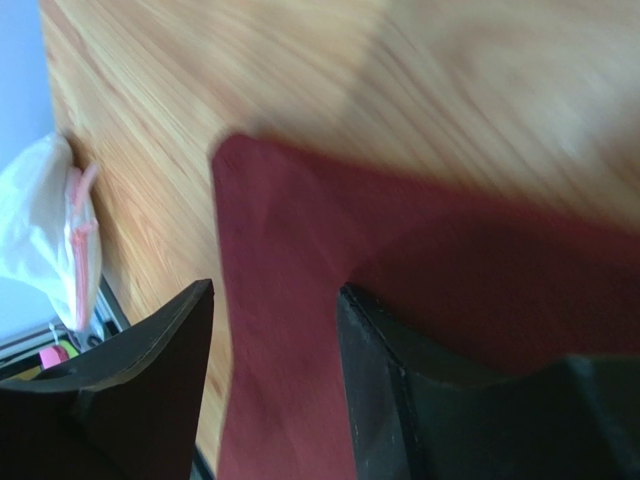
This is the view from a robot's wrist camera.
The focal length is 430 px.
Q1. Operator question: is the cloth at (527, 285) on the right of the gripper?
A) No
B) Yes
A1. B

